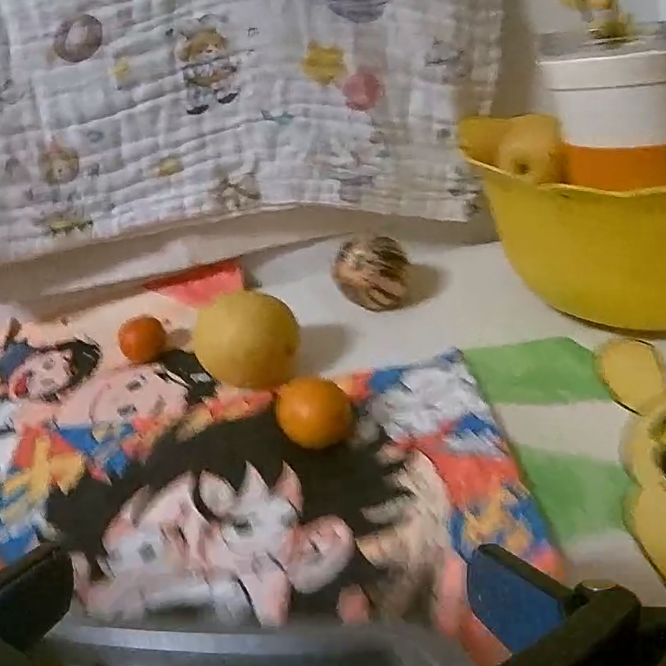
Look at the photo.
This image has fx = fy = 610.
If the photo were rotated 360 degrees, which side would the yellow bowl at (x=646, y=260) end up on, right or left?
a: right
b: left
a
If an object at the centre and the yellow bowl at (x=646, y=260) were listed from left to right, would the yellow bowl at (x=646, y=260) be listed before or after the centre object?
a: after
b: before
a
